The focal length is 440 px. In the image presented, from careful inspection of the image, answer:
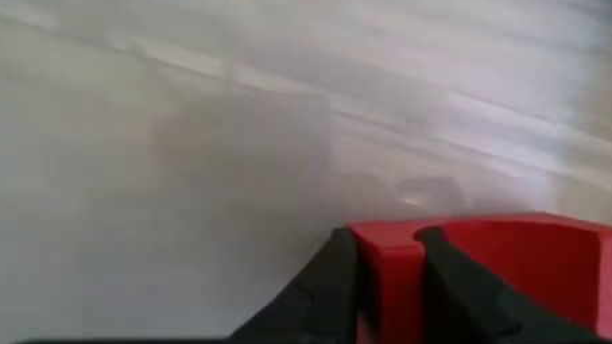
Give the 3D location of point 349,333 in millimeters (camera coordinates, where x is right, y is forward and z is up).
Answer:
(7, 72, -27)

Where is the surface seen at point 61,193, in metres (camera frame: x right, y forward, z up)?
(-0.062, 0.117, -0.006)

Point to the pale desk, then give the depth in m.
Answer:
(179,100), 0.117 m

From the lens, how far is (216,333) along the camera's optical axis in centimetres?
12.3

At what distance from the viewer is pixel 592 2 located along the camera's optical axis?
0.12 m

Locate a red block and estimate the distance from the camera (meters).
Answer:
(518, 275), 0.104 meters

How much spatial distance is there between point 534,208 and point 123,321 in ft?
0.40

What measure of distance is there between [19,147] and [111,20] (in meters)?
0.04

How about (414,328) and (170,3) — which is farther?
(170,3)

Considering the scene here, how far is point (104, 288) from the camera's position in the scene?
11.9 centimetres

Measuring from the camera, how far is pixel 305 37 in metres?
0.12

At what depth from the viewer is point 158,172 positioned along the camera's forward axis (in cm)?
11.8

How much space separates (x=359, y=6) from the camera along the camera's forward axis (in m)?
0.12

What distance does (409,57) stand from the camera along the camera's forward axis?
12.0 centimetres

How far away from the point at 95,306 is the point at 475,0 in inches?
5.23

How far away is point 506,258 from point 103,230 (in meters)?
0.10

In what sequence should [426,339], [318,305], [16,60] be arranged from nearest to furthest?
[318,305] < [426,339] < [16,60]

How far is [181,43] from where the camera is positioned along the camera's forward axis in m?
0.12

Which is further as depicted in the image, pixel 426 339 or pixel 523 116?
pixel 523 116
